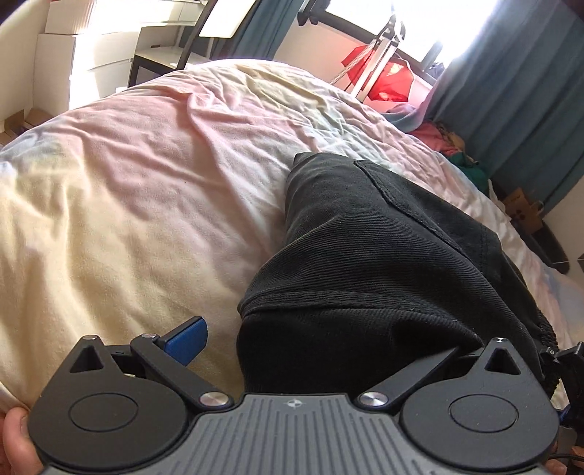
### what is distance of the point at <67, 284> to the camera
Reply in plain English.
Depth: 13.0 cm.

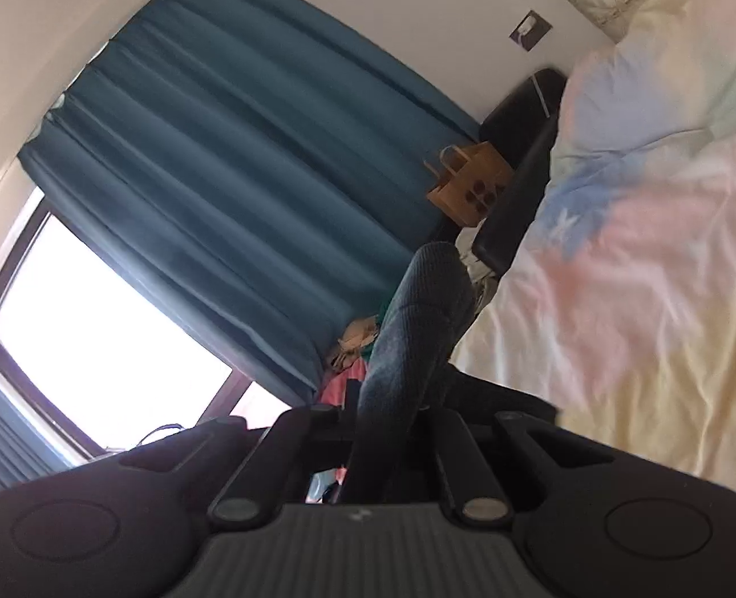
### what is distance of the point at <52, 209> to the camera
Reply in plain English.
Depth: 167.9 cm.

